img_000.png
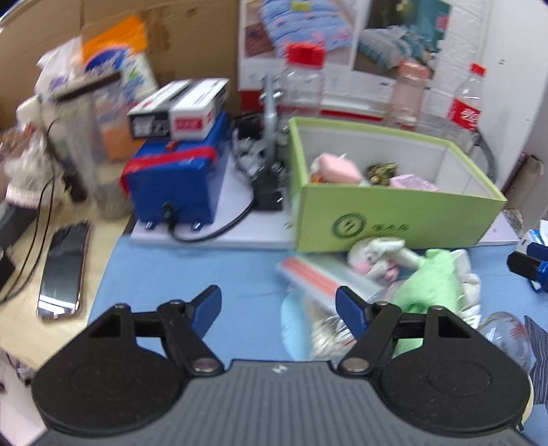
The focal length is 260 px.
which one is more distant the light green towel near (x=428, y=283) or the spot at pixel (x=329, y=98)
the spot at pixel (x=329, y=98)
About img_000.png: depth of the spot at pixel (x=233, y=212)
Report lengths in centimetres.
31.6 cm
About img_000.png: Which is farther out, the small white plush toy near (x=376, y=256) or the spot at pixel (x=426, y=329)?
the small white plush toy near (x=376, y=256)
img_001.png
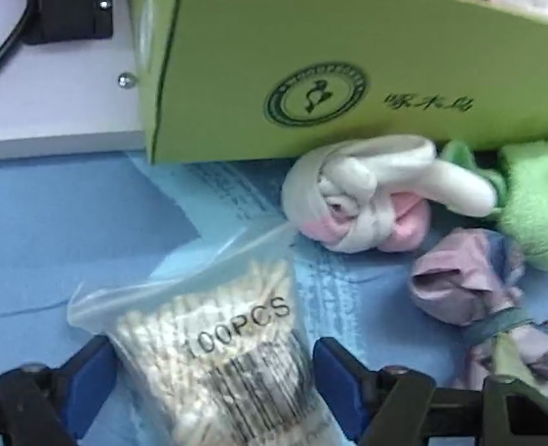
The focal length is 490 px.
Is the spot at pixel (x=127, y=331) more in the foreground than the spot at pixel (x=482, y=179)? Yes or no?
yes
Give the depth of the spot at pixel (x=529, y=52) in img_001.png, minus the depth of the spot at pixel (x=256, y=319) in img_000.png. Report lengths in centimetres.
-8.3 cm
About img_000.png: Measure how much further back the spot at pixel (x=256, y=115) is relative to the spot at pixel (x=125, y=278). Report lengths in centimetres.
20.4 cm
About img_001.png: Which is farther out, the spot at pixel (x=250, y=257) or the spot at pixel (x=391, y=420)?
the spot at pixel (x=250, y=257)
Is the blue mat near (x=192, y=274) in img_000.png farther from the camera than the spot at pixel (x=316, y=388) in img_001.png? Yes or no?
yes
